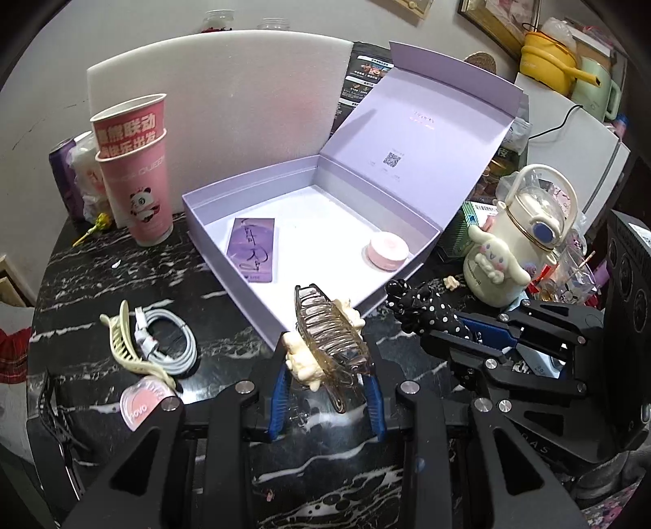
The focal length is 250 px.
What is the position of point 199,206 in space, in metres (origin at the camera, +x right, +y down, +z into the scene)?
(-0.153, -0.084, 0.270)

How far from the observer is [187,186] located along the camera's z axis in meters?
0.289

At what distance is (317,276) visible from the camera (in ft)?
0.896

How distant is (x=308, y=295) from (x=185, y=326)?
152 millimetres

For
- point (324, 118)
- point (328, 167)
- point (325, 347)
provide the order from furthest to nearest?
point (328, 167) > point (324, 118) > point (325, 347)

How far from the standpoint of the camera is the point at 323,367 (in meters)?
0.090

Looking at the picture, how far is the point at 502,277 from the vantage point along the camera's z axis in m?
0.231

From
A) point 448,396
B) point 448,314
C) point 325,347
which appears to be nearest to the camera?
point 325,347

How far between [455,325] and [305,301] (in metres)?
0.094

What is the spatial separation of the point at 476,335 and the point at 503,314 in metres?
0.024

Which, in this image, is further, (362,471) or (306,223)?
(306,223)

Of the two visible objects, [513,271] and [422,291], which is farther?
[513,271]

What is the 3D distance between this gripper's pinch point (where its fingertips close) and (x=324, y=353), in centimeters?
3.8

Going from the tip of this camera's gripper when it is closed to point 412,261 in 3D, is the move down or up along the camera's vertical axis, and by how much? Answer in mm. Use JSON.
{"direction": "up", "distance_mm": 49}

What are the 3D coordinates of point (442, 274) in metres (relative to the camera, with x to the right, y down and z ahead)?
(0.161, -0.002, 0.316)

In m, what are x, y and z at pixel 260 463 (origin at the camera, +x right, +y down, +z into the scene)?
(-0.049, 0.144, 0.147)

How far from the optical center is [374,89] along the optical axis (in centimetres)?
32.4

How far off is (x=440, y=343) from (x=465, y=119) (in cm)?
31.2

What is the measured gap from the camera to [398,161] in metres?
0.303

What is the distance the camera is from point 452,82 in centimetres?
25.7

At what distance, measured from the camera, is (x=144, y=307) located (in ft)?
0.690

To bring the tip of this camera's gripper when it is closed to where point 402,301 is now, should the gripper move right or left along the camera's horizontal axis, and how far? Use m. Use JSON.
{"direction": "right", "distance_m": 0.046}

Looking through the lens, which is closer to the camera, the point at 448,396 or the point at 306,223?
the point at 448,396

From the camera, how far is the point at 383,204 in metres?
0.322

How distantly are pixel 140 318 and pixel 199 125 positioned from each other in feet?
0.758

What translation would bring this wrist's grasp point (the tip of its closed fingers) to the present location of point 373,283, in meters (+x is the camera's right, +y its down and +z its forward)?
(0.055, -0.026, 0.149)

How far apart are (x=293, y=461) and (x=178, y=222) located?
12.39 inches
